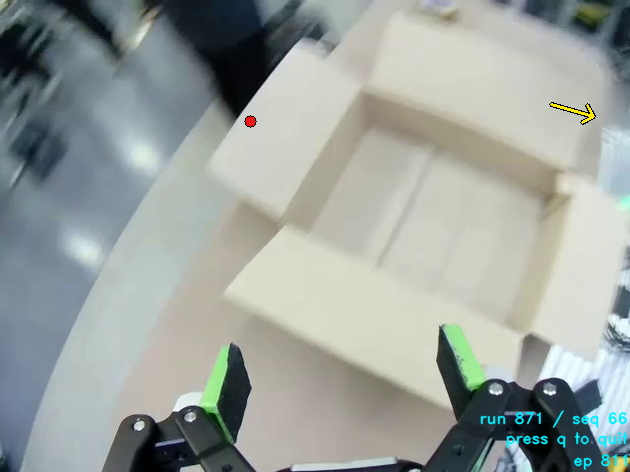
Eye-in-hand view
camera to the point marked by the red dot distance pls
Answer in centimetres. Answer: From the lens, the point marked by the red dot is about 47.5 centimetres away.
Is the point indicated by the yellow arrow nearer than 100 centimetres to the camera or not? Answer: yes
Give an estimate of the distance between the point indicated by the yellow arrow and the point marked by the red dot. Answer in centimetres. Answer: As the crow flies, the point indicated by the yellow arrow to the point marked by the red dot is 74.1 centimetres.
